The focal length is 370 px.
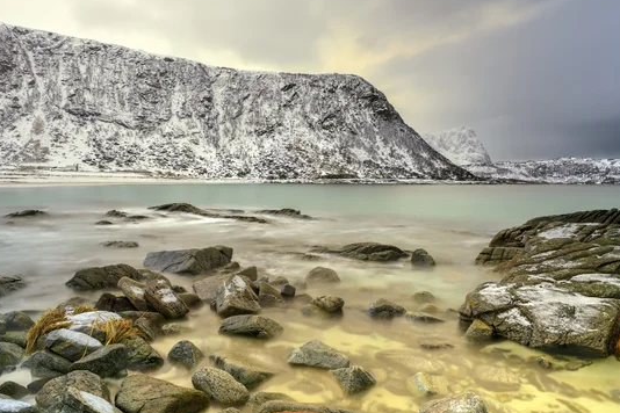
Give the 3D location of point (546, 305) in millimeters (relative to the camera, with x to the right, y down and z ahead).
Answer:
(3637, 1541, 5778)

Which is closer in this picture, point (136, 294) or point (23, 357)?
point (23, 357)

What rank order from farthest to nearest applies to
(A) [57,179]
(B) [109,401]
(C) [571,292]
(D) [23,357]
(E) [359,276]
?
(A) [57,179], (E) [359,276], (C) [571,292], (D) [23,357], (B) [109,401]

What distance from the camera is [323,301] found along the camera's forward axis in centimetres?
708

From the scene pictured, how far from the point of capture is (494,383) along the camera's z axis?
14.9ft

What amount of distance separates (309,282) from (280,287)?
0.98 m

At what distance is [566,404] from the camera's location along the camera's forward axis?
13.5ft

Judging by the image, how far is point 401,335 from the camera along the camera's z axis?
5.96 meters

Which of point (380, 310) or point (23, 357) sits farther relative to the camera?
point (380, 310)

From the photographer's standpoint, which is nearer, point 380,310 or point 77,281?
point 380,310

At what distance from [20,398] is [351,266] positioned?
8.52m

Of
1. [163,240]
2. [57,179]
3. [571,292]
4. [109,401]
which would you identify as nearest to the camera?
[109,401]

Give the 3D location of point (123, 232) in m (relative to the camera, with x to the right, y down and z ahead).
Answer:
(-8.98, 1.28, 17.44)

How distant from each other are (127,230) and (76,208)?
15.4 metres

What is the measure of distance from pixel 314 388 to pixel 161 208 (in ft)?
88.6

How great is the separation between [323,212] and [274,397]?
28343mm

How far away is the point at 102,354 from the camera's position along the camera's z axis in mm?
4295

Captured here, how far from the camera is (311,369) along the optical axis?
4.76 m

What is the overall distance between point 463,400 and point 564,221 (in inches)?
533

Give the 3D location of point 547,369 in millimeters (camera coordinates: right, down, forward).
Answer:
(3078, 2127, 4847)

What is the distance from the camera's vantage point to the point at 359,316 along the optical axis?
6901 mm

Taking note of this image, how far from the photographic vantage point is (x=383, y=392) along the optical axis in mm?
4293

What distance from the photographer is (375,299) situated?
7.81 meters
